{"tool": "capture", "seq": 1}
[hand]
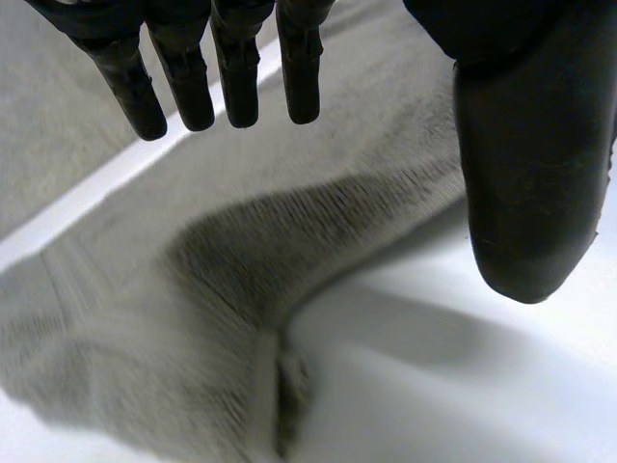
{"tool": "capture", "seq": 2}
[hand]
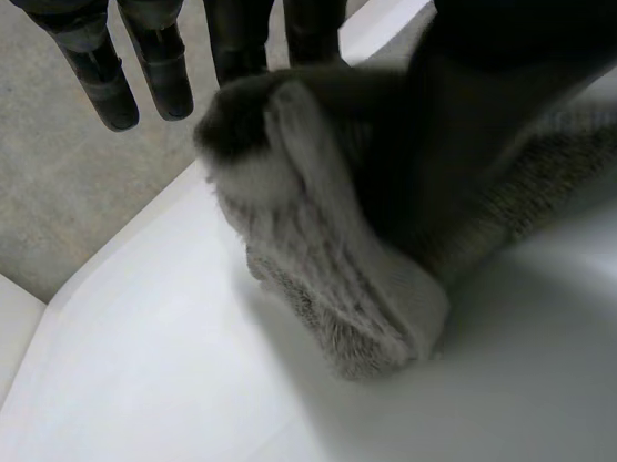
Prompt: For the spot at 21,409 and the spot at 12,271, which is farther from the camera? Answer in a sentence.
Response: The spot at 12,271 is further.

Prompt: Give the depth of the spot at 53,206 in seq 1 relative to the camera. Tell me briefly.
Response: Looks like 578 millimetres.

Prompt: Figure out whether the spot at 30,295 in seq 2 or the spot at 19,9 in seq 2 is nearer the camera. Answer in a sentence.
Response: The spot at 19,9 in seq 2 is closest.

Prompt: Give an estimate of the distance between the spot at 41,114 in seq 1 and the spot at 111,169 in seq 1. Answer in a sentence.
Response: I get 121 millimetres.

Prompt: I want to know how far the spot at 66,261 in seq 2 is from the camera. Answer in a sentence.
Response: It's roughly 626 millimetres from the lens.

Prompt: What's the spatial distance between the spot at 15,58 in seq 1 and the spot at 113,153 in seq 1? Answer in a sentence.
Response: It comes to 175 millimetres.

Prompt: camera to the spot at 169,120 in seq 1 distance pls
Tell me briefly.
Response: 669 millimetres or so.

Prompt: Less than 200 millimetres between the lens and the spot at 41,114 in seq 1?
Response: Nope.

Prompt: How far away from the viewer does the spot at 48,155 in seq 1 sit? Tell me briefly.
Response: Depth: 577 millimetres.

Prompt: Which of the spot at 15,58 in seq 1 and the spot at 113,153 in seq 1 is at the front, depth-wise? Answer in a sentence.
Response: It's the spot at 15,58 in seq 1.

